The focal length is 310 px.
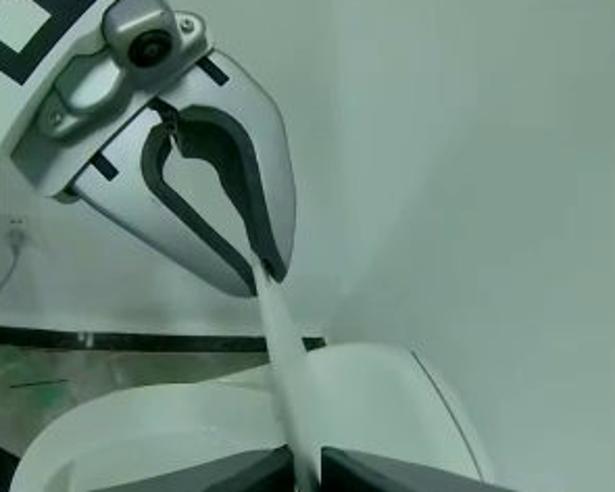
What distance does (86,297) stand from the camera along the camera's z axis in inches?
28.39

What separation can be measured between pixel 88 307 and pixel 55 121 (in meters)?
0.826

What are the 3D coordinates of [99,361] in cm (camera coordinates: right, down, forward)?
(-62.6, 32.5, 79.6)

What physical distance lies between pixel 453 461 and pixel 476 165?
647 mm

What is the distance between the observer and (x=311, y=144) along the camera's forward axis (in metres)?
0.663

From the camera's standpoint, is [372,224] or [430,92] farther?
[372,224]

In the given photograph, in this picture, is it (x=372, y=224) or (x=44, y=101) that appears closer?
(x=44, y=101)

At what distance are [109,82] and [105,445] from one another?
0.462 m

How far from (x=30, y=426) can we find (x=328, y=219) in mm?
955

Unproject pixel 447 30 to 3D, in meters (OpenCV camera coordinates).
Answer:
(0.278, -0.450, 0.568)

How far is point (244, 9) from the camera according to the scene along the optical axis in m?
0.474

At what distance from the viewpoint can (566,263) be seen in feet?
1.615

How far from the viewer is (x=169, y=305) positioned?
0.827 m

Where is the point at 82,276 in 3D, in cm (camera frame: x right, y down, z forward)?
(-55.7, 5.8, 68.5)

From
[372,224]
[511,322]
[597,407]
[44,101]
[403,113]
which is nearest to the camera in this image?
[44,101]

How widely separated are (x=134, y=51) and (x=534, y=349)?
70.2cm

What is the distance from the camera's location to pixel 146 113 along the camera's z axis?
0.128 metres

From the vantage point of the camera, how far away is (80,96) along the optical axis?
10.6cm

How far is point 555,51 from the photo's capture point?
540mm

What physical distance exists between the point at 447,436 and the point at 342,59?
2.118 ft

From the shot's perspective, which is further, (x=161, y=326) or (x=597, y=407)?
(x=161, y=326)

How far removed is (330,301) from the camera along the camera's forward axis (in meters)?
0.992

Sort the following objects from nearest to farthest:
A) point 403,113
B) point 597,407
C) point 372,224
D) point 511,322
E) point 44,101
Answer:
point 44,101 → point 597,407 → point 511,322 → point 403,113 → point 372,224
